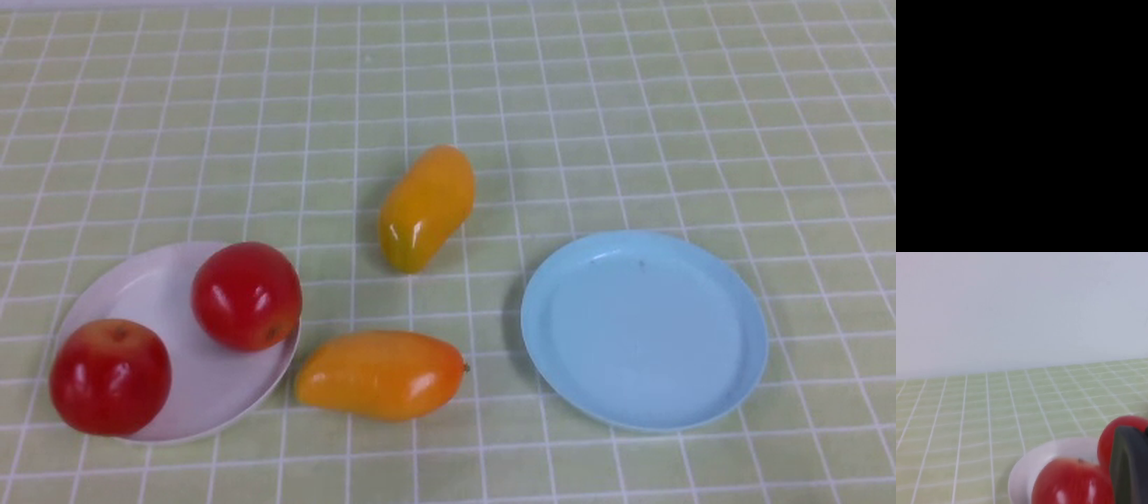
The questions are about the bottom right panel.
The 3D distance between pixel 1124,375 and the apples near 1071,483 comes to 47 centimeters.
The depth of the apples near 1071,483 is 28 centimeters.
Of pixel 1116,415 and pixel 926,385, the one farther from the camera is pixel 926,385.
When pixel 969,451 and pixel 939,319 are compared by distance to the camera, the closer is pixel 969,451.
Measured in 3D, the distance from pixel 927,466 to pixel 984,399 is 22 centimeters.
